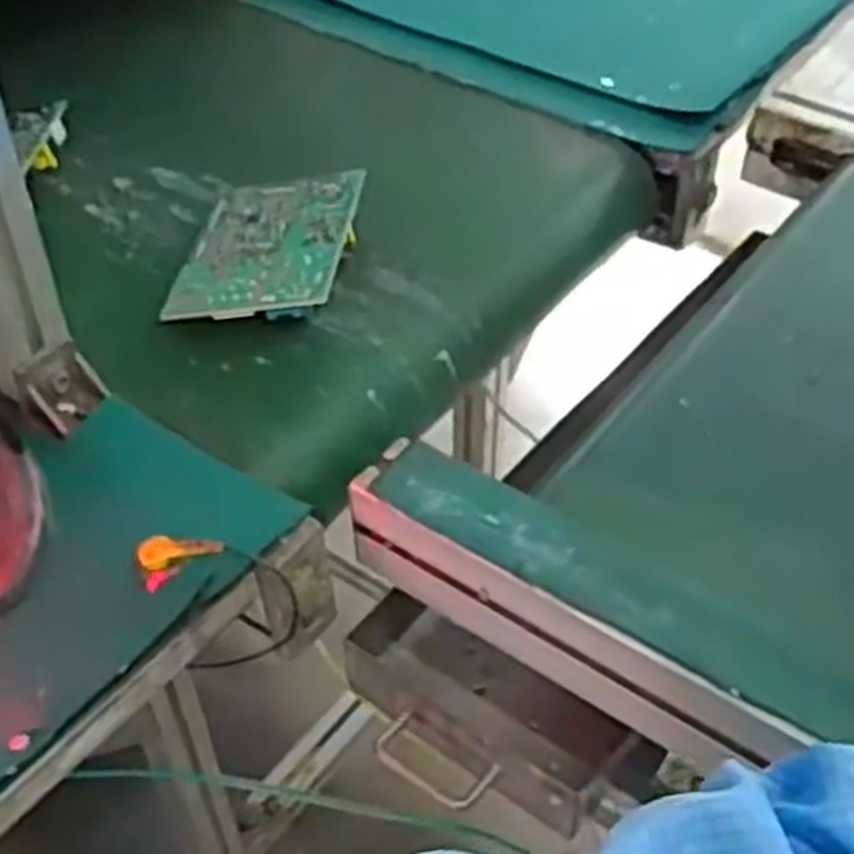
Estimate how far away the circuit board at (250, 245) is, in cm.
66.7
